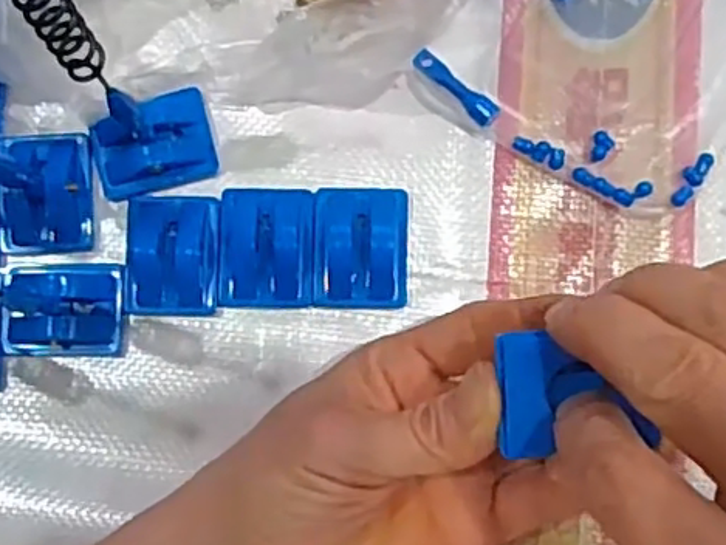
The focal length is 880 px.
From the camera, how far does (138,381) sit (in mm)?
318

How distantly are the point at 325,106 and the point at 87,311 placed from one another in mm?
117

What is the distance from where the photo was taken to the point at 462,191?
1.086ft

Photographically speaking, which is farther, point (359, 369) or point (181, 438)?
point (181, 438)

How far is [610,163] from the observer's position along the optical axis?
32.4cm

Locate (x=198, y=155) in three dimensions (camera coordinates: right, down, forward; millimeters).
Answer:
(-61, -44, 324)

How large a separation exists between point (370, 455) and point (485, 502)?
49mm

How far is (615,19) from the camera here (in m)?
0.334

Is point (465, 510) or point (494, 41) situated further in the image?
point (494, 41)

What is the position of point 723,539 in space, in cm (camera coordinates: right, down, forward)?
(7.0, 5.2, 17.4)

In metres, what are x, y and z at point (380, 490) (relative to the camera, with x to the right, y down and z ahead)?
(0.005, 0.063, 0.253)

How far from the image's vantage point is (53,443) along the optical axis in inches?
12.43

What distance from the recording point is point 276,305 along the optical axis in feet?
1.049

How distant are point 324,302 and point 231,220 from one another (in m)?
0.046

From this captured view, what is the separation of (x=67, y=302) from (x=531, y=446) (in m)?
0.173

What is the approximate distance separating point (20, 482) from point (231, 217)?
0.124 meters

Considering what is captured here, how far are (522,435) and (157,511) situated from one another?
0.409 ft

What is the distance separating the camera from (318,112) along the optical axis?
0.332 meters

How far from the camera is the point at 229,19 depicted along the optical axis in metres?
0.332

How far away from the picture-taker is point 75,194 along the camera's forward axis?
1.038 ft

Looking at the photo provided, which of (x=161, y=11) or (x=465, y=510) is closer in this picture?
(x=465, y=510)
